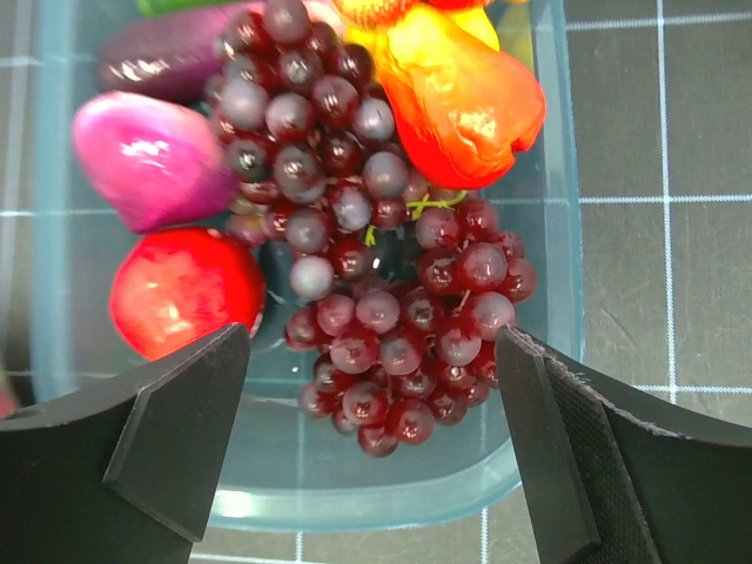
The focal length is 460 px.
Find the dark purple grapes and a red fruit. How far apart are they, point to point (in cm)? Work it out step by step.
Dark purple grapes: at (388, 306), depth ≈ 20.8 cm
Red fruit: at (188, 288), depth ≈ 21.7 cm
Gap across the image ≈ 9.5 cm
Depth gap = 21.7 - 20.8 = 0.9 cm
Straight-line distance = √(gap across the image² + depth gap²) = √(9.5² + 0.9²) = 9.5 cm
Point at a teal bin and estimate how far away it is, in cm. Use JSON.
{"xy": [351, 488], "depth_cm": 19.7}
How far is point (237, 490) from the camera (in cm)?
20.0
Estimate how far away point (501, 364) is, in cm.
14.6
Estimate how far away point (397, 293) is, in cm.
21.6
